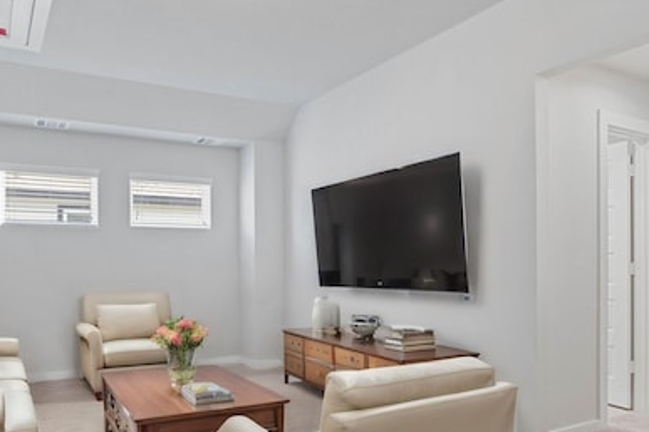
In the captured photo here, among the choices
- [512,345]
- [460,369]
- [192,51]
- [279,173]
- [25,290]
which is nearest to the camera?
[460,369]

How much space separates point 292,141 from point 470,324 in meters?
3.06

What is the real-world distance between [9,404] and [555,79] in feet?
12.6

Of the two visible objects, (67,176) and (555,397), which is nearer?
(555,397)

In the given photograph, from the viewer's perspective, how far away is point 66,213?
5305mm

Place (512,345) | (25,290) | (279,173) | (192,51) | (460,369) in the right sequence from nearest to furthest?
(460,369), (512,345), (192,51), (25,290), (279,173)

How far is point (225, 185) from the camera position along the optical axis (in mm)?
6309

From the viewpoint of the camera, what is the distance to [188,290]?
5.94 metres

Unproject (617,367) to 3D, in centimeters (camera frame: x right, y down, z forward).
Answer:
(238, 126, 455)

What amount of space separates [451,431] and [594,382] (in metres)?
2.80

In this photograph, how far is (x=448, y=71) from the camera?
413 centimetres

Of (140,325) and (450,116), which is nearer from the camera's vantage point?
(450,116)

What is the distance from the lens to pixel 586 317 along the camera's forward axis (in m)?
3.81

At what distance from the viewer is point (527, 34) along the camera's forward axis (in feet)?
11.8

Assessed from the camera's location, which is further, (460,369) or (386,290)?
(386,290)

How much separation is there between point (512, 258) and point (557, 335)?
1.92ft

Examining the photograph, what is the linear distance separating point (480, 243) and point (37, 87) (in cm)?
391

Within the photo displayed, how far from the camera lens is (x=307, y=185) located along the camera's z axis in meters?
5.72

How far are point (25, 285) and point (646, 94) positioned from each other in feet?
18.8

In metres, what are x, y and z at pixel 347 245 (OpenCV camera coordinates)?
(0.19, 0.28, 4.83)

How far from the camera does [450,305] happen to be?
158 inches

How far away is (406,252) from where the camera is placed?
421 cm

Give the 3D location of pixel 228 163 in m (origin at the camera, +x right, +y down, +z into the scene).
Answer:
(-1.17, -0.62, 6.33)
